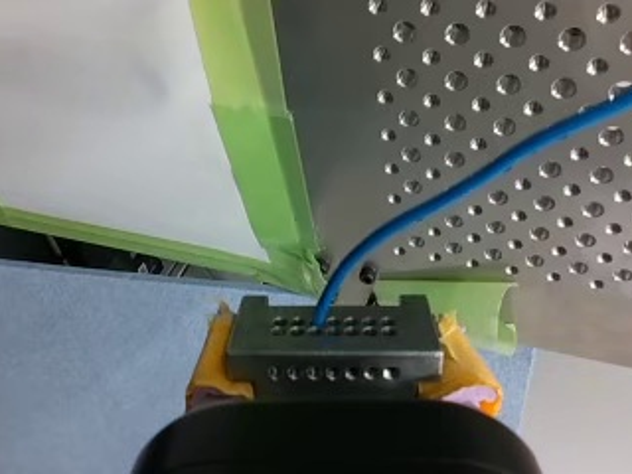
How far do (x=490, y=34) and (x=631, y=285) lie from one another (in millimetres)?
150

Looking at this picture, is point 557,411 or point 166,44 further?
point 557,411

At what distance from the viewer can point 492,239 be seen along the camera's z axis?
0.301 m

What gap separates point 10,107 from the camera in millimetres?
383

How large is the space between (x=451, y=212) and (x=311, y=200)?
0.077m

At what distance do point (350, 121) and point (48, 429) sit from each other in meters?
0.491

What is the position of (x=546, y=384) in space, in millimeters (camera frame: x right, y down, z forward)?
(161, 103, 413)

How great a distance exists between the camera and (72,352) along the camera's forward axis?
50.6 centimetres

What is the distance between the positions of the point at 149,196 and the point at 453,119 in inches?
8.46

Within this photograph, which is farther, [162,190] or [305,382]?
[162,190]

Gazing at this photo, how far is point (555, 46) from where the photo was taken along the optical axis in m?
0.216

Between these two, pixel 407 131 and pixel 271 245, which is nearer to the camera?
pixel 407 131

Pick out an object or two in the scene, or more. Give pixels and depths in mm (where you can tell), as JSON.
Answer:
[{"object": "perforated table", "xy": [593, 257], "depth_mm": 285}, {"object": "blue cable", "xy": [512, 157]}]

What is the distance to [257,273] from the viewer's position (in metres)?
0.414

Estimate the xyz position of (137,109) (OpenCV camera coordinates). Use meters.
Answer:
(-0.098, -0.069, 0.329)

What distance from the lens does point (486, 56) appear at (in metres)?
0.230

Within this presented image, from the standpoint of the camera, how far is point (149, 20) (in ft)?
0.914

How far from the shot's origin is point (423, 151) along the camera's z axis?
27.4 cm
